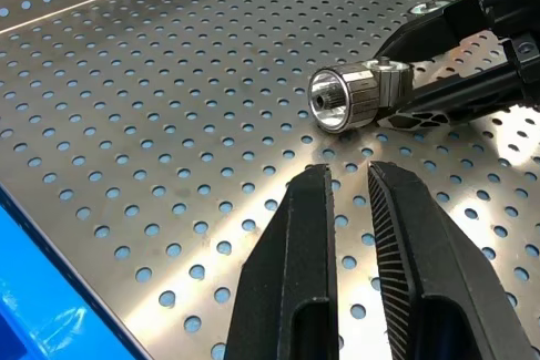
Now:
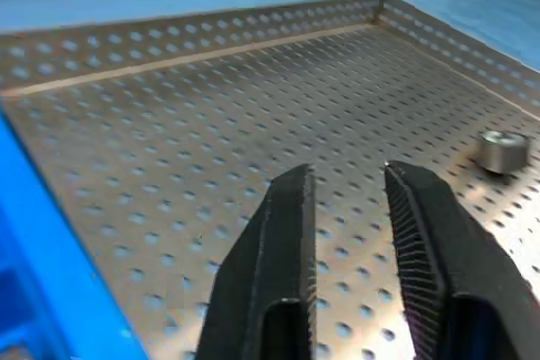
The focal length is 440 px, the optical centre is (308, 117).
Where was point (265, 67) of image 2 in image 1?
out of view
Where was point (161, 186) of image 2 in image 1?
[92, 114]
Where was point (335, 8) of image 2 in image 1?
out of view
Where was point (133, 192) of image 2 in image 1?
[65, 124]
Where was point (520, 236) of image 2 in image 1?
hidden
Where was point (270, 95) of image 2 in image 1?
[197, 13]
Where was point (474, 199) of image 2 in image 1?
hidden
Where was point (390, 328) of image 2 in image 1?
hidden
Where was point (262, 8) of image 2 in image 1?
out of view
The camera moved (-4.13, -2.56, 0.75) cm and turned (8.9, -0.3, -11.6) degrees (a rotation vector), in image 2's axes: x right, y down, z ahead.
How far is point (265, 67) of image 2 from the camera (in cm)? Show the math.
Match in image 1: out of view, so can't triangulate
Estimated depth ≈ 37.3 cm
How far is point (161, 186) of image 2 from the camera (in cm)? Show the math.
Match in image 1: (92, 114)
Lens distortion: small
With the camera's turn undone = (92, 114) rotated by (-8.9, 0.3, 11.6) degrees = (92, 139)
Parallax in x = 92 - 161 = -69 px
Pixels from centre = 92 - 308 = -216 px
Depth = (focal length · move right - pixels from centre · move ahead) / parallax = (440 · (-4.13) - (-216) · 0.75) / (-69) = (-1817.2 - (-162)) / (-69) = -1655.2 / (-69) = 24.0 cm
